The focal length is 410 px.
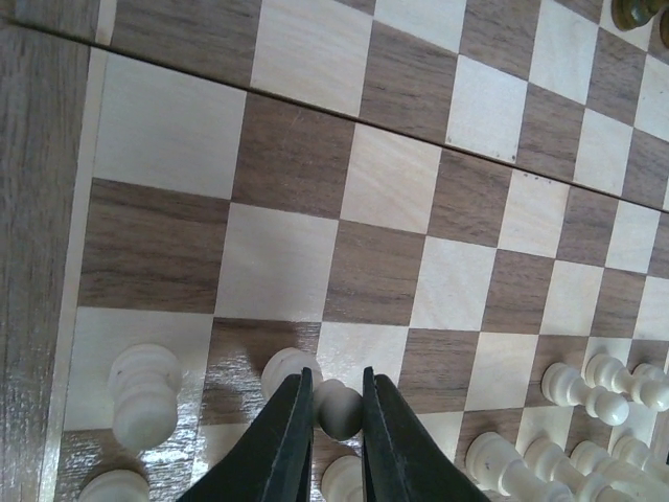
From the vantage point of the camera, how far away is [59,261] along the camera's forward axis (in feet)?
0.294

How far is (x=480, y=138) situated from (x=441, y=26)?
0.036 m

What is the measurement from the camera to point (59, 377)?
93mm

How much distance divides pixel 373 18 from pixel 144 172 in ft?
0.242

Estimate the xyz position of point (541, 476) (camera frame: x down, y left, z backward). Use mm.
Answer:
(86, -80, -157)

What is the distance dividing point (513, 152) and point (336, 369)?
0.307ft

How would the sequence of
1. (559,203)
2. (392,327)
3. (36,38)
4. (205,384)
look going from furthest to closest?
(559,203) → (392,327) → (205,384) → (36,38)

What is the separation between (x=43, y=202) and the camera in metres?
0.087

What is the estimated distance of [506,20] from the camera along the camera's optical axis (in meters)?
0.131

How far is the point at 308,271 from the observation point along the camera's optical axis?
0.375ft

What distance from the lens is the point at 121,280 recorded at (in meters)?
0.095

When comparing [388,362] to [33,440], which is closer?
[33,440]

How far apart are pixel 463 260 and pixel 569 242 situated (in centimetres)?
5.2

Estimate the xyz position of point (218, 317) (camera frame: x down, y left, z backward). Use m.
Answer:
(0.016, 0.030, -0.106)

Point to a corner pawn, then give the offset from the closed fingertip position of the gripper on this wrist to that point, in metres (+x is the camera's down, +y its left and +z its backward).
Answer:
(340, 411), offset (0.002, 0.000, 0.005)

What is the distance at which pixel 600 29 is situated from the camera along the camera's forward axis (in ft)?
0.490

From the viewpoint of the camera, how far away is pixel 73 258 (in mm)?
91

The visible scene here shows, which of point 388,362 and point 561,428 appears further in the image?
point 561,428
